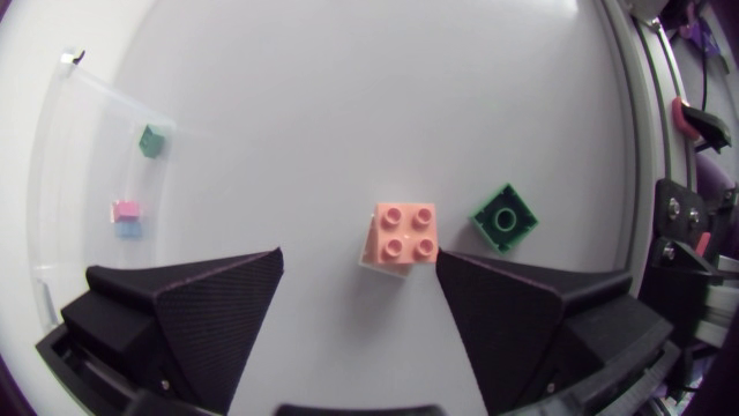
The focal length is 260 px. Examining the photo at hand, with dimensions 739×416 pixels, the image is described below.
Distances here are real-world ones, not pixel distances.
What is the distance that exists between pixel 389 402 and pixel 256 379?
4.98 inches

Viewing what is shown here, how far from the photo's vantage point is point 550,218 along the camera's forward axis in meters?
0.142

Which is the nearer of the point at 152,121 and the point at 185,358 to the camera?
the point at 185,358

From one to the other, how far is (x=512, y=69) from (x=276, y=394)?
343 mm

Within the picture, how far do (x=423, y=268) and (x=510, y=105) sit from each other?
13.0 cm

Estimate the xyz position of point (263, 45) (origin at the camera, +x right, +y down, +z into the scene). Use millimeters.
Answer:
(-98, -147, 228)

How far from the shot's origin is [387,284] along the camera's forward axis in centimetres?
16.8

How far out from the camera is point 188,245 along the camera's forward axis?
0.740ft

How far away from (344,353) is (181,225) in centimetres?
20.6

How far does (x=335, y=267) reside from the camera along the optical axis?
180 mm

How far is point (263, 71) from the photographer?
22.2 cm

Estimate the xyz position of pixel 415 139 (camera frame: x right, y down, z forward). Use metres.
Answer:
(0.039, -0.034, 0.175)

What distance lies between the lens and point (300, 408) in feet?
0.564

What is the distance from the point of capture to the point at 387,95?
18.4 cm

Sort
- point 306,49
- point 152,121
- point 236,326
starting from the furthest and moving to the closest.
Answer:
point 152,121 → point 306,49 → point 236,326

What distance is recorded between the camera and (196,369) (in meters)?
0.042

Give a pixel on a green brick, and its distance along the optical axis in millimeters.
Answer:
[506, 217], 137 millimeters

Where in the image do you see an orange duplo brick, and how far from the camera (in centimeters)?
(403, 235), 13.0 centimeters

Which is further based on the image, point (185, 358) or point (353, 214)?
point (353, 214)
